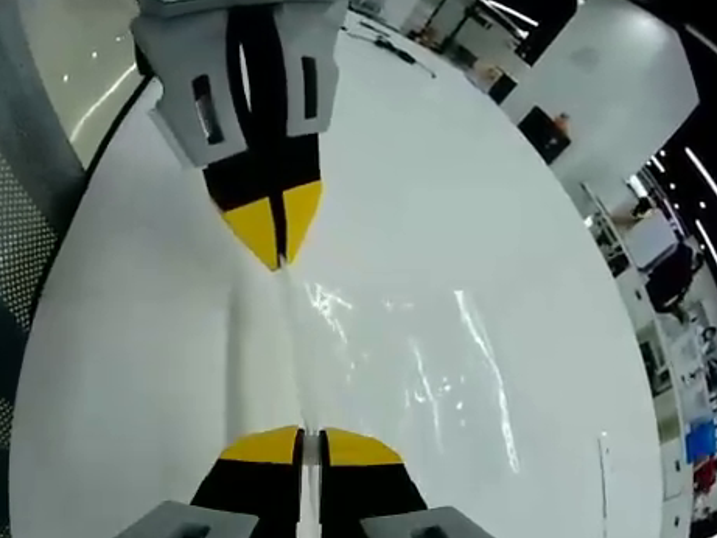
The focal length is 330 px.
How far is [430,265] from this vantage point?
29.8cm

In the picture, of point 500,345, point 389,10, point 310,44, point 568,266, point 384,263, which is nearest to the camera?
point 310,44

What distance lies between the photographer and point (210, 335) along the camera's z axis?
162mm

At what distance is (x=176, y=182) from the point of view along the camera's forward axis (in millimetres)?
201

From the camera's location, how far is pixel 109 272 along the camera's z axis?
0.145 m

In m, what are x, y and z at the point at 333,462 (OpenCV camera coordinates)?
(-0.006, 0.057, 0.085)

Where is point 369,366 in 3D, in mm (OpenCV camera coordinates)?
(8, 62, 205)

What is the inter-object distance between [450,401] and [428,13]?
6.222 metres

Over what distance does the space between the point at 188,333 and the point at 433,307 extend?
7.44 inches

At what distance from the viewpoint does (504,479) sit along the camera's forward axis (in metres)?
0.211

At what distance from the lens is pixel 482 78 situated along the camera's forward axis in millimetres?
4559

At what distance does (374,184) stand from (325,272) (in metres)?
0.135

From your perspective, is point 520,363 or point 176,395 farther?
point 520,363

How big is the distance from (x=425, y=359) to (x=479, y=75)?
586.7 centimetres

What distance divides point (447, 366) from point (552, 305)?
273mm

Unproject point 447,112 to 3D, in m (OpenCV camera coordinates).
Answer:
(0.207, -0.342, 0.655)

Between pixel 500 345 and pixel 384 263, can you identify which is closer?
pixel 384 263

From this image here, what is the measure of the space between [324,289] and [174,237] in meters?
0.104

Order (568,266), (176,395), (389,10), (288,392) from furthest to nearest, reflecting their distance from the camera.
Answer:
(389,10), (568,266), (288,392), (176,395)

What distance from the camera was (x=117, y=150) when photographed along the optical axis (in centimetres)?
18.6

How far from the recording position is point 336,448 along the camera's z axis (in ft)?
0.304

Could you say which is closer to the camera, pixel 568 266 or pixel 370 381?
pixel 370 381

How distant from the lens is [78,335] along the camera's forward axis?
119 mm
